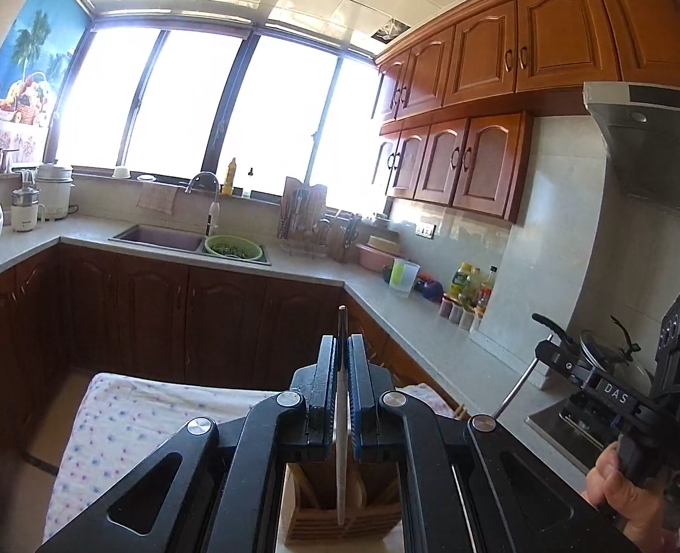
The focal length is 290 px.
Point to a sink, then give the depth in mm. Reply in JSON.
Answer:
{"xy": [165, 236], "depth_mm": 1397}

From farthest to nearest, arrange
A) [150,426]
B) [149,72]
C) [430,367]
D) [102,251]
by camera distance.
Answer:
[149,72], [102,251], [430,367], [150,426]

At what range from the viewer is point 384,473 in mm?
294

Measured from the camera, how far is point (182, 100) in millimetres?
1466

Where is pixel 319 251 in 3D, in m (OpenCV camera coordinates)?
(-0.125, -0.152, 1.732)

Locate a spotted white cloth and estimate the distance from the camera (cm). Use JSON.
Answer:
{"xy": [127, 427], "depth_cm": 33.7}

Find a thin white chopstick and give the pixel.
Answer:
[341, 470]

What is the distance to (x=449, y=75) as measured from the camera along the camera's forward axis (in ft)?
3.325

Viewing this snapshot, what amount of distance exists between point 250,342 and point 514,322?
1.143 metres

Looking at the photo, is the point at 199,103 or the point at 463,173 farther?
the point at 199,103

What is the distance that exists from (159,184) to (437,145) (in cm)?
155.9

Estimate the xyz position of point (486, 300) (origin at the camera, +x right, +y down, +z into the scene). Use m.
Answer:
(0.612, 0.101, 1.108)

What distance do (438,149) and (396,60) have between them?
0.809 m

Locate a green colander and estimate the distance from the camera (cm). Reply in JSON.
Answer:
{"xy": [233, 247], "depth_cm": 140.6}

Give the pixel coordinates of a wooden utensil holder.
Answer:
[339,522]

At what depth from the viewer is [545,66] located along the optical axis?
56.3cm

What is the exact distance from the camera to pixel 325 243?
172.3 centimetres

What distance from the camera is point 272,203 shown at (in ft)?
5.611

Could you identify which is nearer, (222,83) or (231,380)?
(231,380)

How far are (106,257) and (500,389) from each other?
155.3 cm

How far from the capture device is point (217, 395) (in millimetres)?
503

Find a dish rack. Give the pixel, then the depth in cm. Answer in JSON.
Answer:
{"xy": [306, 225], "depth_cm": 161.3}

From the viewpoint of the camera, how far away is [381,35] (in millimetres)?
1353
